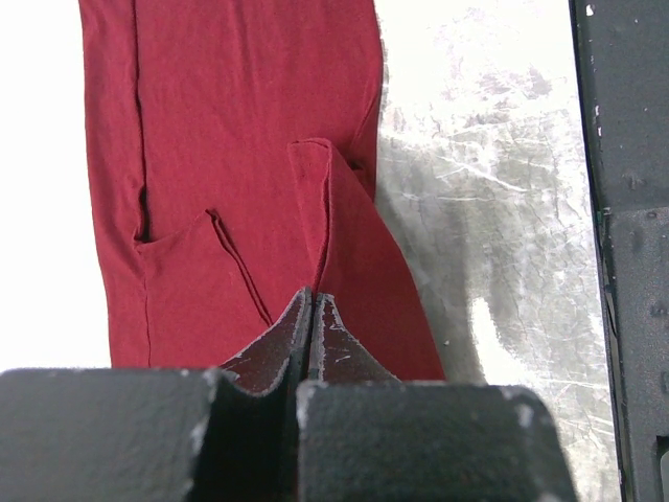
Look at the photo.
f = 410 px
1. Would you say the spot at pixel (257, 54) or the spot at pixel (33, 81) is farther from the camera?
Seen from the camera, of the spot at pixel (257, 54) and the spot at pixel (33, 81) the further one is the spot at pixel (33, 81).
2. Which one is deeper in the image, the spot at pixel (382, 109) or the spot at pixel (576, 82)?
Of the two, the spot at pixel (576, 82) and the spot at pixel (382, 109), the farther is the spot at pixel (382, 109).
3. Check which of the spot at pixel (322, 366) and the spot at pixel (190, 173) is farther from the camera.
Depth comparison of the spot at pixel (322, 366) and the spot at pixel (190, 173): the farther is the spot at pixel (190, 173).
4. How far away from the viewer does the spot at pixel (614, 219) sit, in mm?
The distance from the camera to the spot at pixel (614, 219) comes out to 201 mm.
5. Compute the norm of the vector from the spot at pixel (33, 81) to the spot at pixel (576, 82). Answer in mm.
The distance from the spot at pixel (33, 81) to the spot at pixel (576, 82) is 685 mm.
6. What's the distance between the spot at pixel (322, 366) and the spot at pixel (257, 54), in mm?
Between the spot at pixel (322, 366) and the spot at pixel (257, 54), the distance is 322 mm.
